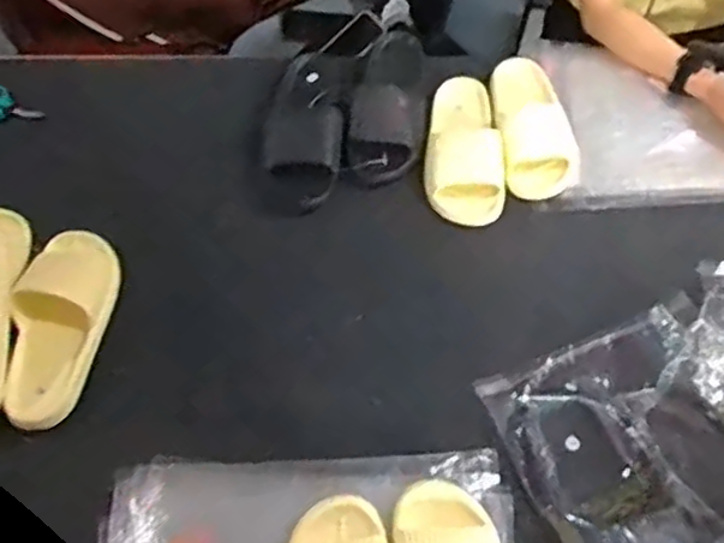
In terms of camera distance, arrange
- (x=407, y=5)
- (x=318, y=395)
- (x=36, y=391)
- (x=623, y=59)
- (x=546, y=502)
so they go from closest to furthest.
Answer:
(x=546, y=502) < (x=36, y=391) < (x=318, y=395) < (x=623, y=59) < (x=407, y=5)

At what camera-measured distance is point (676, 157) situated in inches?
38.85

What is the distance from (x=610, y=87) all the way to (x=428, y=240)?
0.36 m

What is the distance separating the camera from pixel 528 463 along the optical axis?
79.0 cm

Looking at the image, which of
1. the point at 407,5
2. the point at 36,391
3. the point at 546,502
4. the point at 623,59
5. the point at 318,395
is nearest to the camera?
the point at 546,502

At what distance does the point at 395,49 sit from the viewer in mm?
1097

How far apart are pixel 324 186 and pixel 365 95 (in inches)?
5.86

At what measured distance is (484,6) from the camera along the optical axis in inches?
56.60

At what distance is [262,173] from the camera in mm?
1004

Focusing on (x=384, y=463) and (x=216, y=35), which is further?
(x=216, y=35)

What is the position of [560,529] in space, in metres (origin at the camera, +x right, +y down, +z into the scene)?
(0.203, 0.263, 0.754)

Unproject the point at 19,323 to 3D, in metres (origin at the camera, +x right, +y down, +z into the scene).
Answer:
(-0.398, 0.061, 0.888)

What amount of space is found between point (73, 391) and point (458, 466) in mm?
444

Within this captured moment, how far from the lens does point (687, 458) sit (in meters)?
0.74

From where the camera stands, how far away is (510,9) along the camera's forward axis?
1.39 metres

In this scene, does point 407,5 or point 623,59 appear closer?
point 623,59

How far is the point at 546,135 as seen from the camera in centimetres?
98.7

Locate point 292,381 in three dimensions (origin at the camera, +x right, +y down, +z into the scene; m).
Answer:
(-0.091, 0.143, 0.978)

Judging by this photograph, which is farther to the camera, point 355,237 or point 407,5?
point 407,5

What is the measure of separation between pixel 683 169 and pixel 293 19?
951 mm

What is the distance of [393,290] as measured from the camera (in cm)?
97.9

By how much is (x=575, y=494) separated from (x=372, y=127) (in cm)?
54.6

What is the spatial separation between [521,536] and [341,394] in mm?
293
